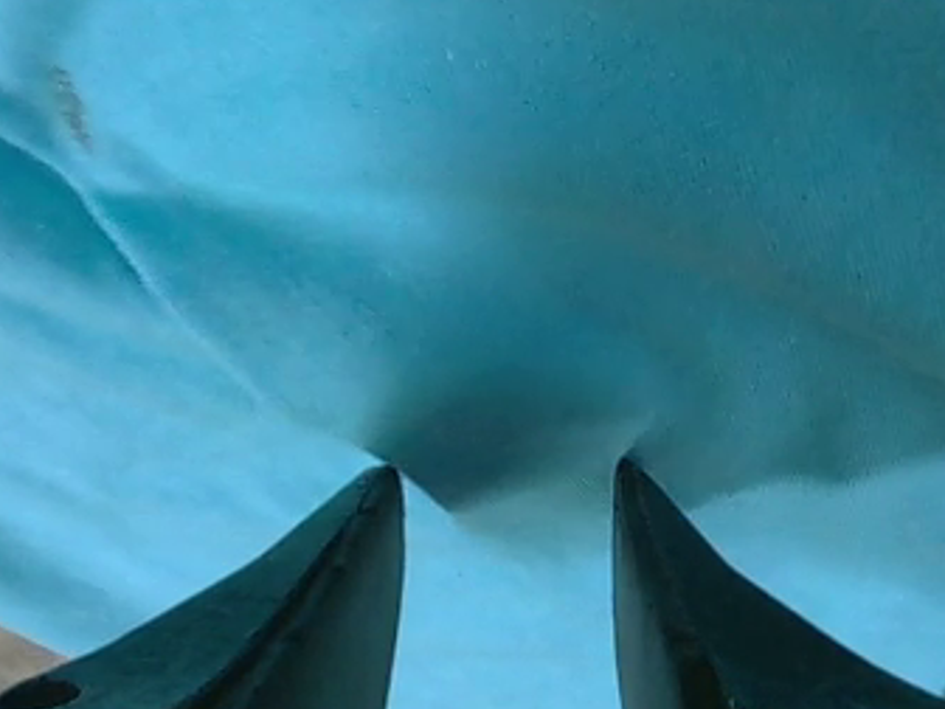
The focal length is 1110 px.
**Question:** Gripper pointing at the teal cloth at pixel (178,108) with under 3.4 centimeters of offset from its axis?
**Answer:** No.

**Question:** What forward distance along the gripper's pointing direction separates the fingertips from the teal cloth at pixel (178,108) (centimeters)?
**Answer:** Estimated 1.0 centimeters.

